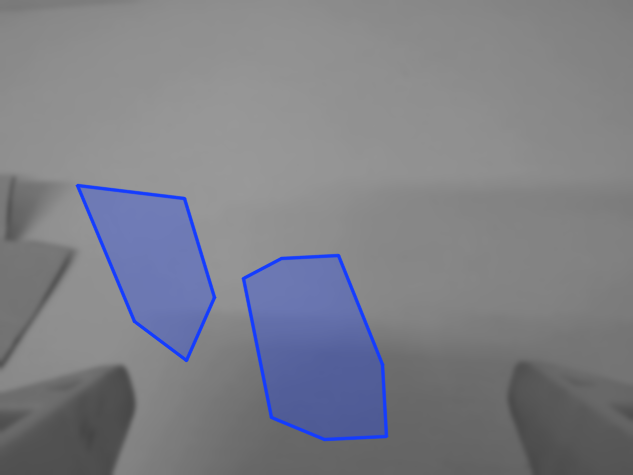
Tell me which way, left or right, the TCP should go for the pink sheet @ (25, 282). left
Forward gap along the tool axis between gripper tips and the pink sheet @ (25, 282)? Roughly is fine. 9 cm
